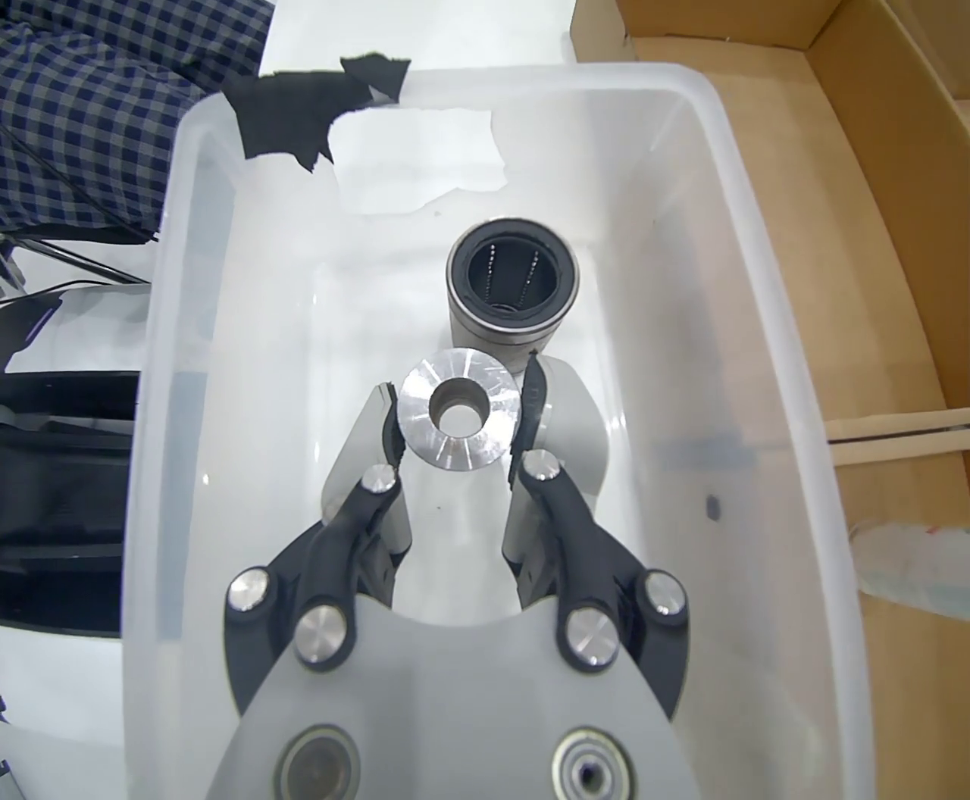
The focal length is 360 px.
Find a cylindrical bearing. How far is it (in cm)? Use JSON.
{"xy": [513, 276], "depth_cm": 15.4}
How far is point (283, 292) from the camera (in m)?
0.201
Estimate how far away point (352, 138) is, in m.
0.140
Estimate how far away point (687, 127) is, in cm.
13.0
